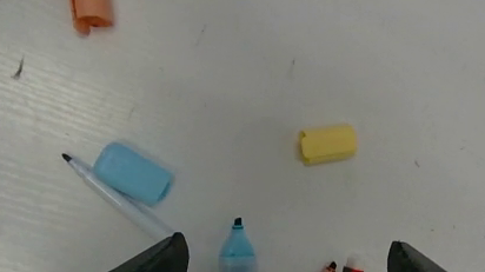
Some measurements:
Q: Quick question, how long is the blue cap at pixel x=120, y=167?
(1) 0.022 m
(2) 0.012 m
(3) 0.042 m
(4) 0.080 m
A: 3
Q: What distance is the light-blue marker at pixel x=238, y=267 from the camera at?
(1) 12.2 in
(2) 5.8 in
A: 1
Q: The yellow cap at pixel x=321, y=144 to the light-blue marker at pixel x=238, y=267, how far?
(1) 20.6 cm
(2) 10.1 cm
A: 2
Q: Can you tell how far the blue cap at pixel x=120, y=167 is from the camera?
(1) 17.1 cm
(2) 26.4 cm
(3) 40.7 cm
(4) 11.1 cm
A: 2
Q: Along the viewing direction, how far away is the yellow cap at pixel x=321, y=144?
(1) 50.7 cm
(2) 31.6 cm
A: 2
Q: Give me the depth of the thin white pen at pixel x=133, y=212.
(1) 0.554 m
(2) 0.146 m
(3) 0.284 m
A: 3
